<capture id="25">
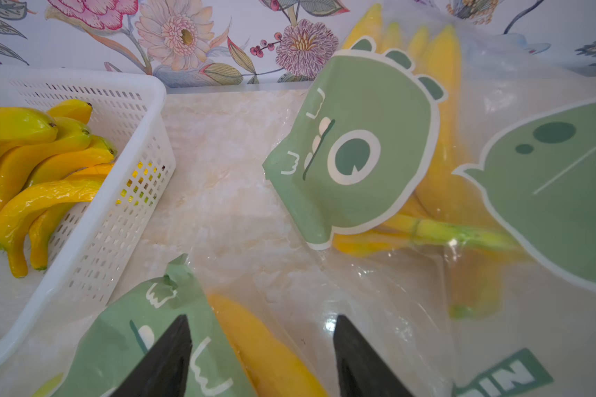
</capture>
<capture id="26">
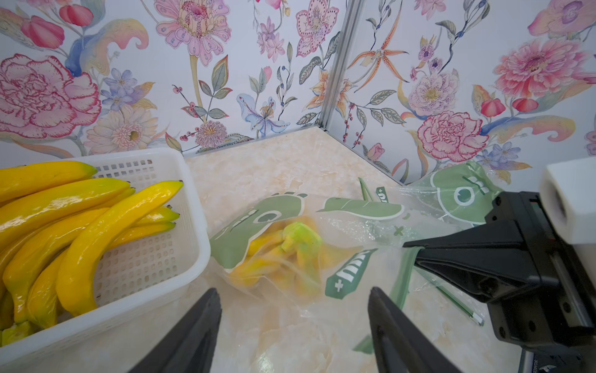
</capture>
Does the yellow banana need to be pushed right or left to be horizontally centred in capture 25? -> right
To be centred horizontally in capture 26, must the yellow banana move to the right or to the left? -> right
